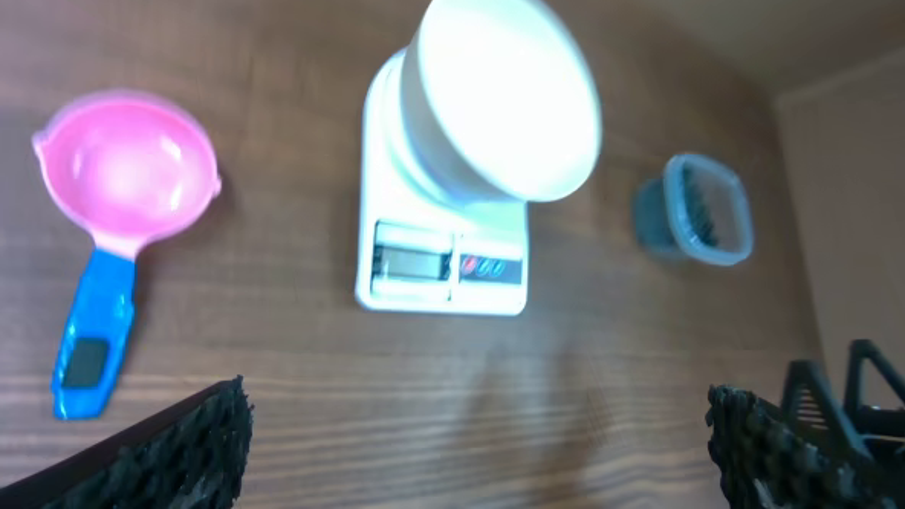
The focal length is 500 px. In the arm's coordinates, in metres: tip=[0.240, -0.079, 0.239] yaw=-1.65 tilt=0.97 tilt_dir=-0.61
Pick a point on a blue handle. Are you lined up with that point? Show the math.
Blue handle: pixel (100, 320)
Where the gripper would land if lowered vertically: (226, 404)
Gap right in the picture ≈ -0.068 m
Gap up in the picture ≈ 0.039 m
Picture right, in the arm's axes = (cos(yaw), sin(yaw)) = (cos(-1.65), sin(-1.65)) = (-0.079, -0.997)
Picture up, in the arm's axes = (-sin(yaw), cos(yaw)) = (0.997, -0.079)
Move = gap right × picture right + gap up × picture up = -0.068 × (-0.079, -0.997) + 0.039 × (0.997, -0.079) = (0.044, 0.065) m
New position = tip + move = (0.240, -0.079) + (0.044, 0.065) = (0.284, -0.014) m
Length of the move = √(0.044² + 0.065²) = 0.078 m
Lined up (within 0.02 m)? 0.078 ≥ 0.02, so no
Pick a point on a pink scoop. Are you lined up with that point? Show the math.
Pink scoop: pixel (124, 149)
Where the gripper would land if lowered vertically: (226, 404)
Gap right in the picture ≈ -0.078 m
Gap up in the picture ≈ 0.133 m
Picture right, in the arm's axes = (cos(yaw), sin(yaw)) = (cos(-1.65), sin(-1.65)) = (-0.079, -0.997)
Picture up, in the arm's axes = (-sin(yaw), cos(yaw)) = (0.997, -0.079)
Move = gap right × picture right + gap up × picture up = -0.078 × (-0.079, -0.997) + 0.133 × (0.997, -0.079) = (0.139, 0.067) m
New position = tip + move = (0.240, -0.079) + (0.139, 0.067) = (0.379, -0.012) m
Length of the move = √(0.139² + 0.067²) = 0.154 m
Lined up (within 0.02 m)? 0.154 ≥ 0.02, so no
